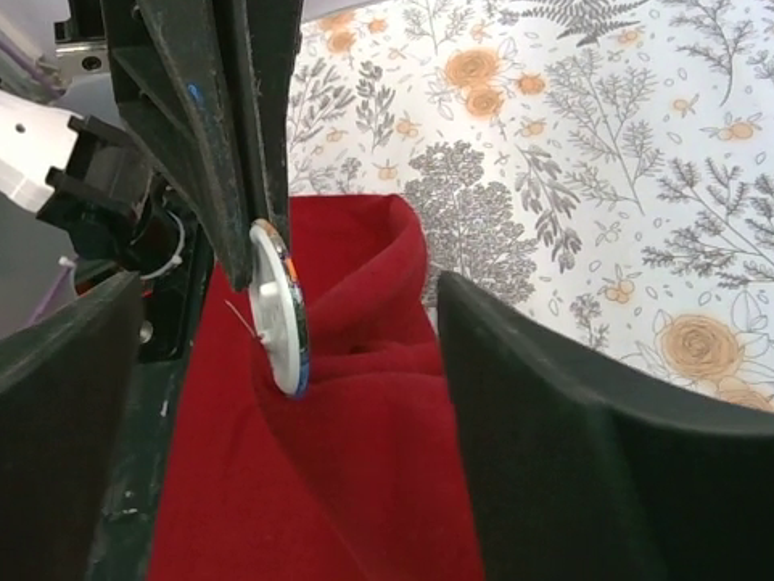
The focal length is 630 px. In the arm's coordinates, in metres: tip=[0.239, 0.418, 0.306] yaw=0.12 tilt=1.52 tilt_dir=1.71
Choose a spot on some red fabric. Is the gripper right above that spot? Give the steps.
Red fabric: at (295, 515)
Going straight down, the gripper lands at: (287, 286)
Offset right in the image ≈ -0.113 m
Offset up in the image ≈ 0.008 m, after correcting for the viewing angle (in raw pixels, the point is below the landing spot)
Image right, in the arm's axes = (cos(yaw), sin(yaw)) = (cos(0.12), sin(0.12)) = (0.993, 0.120)
Image up, in the arm's axes = (-sin(yaw), cos(yaw)) = (-0.120, 0.993)
Move = offset right × image right + offset up × image up = -0.113 × (0.993, 0.120) + 0.008 × (-0.120, 0.993) = (-0.113, -0.006) m
Target = tip + move = (0.239, 0.418) + (-0.113, -0.006) = (0.126, 0.412) m
Distance to move = √((-0.113)² + (-0.006)²) = 0.113 m
Lined up (within 0.02 m)? 0.113 ≥ 0.02, so no
